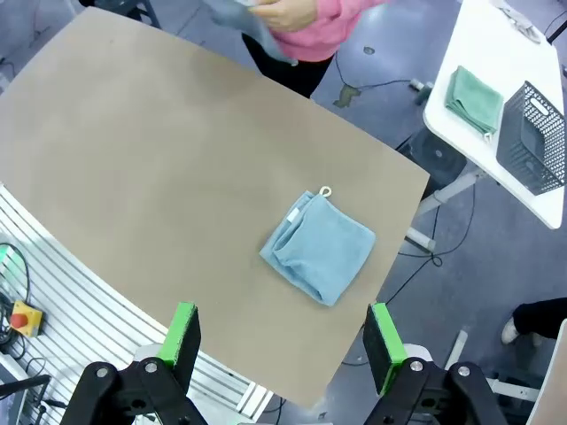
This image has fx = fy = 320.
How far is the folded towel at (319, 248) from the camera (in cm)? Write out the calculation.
Physical span ~ 18.1 cm
Edge pixels: (282, 220), (355, 274)
Span in the image = sqrt((355 - 282)**2 + (274 - 220)**2) = 91 px
Depth = focal length * physical span / span in the image = 320 * 18.1 / 91 = 63.6 cm
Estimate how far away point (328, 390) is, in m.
1.408
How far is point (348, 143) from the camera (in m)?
0.719
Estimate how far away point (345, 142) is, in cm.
71.9
